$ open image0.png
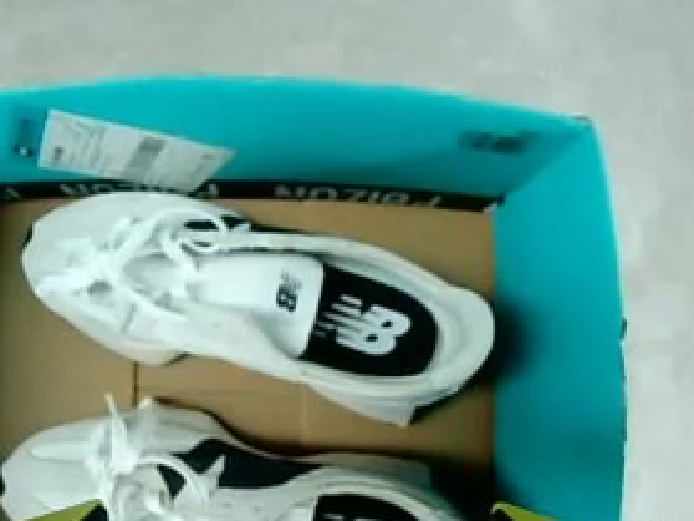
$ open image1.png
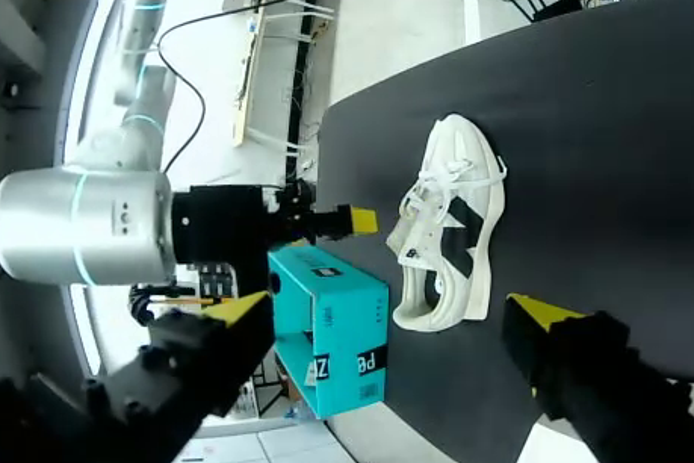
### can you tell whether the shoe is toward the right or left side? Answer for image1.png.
right

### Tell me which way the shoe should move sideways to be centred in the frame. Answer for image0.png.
right

